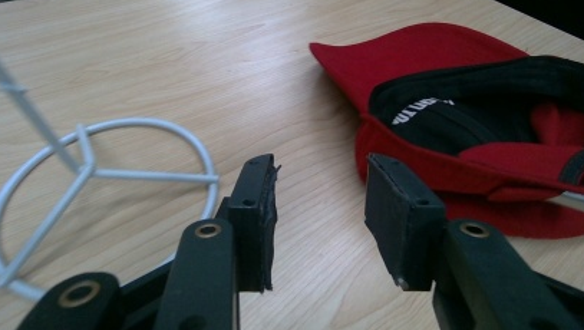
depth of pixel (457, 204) 205 millimetres
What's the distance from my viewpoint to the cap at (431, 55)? 295 millimetres
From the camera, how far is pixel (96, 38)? 316 millimetres
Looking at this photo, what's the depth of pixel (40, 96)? 257 millimetres
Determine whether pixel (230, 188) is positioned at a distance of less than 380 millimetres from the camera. Yes
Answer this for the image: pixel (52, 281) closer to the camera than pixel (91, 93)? Yes
